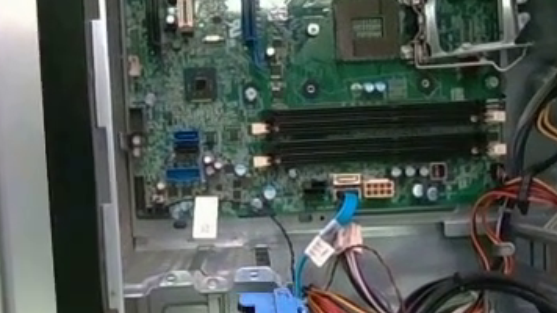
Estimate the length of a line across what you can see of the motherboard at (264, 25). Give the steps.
True size: about 24.7 cm
Endpoints: (123, 30), (505, 17)
Size in the image = sqrt((505 - 123)^2 + (30 - 17)^2) = 382 px
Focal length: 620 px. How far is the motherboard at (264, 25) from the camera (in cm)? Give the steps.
Depth = focal length * true size / size in the image = 620 * 24.7 / 382 = 40.1 cm
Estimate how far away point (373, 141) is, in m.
0.40
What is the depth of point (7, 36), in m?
0.42
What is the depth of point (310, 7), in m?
0.40
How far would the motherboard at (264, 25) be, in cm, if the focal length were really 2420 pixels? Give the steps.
Depth = focal length * true size / size in the image = 2420 * 24.7 / 382 = 156.5 cm
